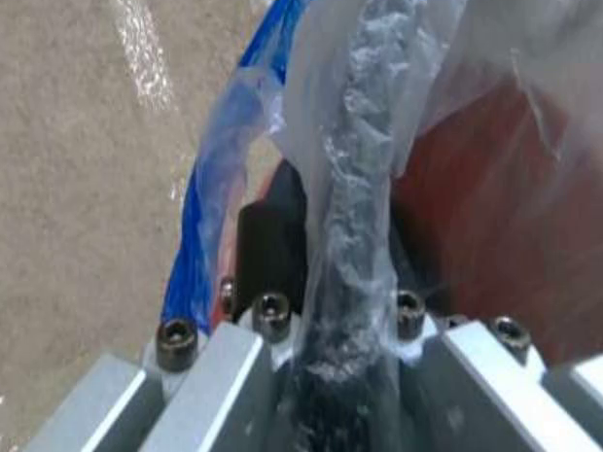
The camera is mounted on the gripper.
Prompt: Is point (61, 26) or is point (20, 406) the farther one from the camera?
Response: Point (61, 26)

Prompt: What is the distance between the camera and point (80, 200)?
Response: Roughly 44.0 centimetres

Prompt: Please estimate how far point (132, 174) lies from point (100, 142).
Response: Roughly 4.1 centimetres

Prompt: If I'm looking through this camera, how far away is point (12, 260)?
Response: Roughly 40.3 centimetres

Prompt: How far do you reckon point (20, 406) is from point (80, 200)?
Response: Roughly 14.5 centimetres

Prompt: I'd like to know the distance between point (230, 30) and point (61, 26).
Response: Roughly 19.0 centimetres

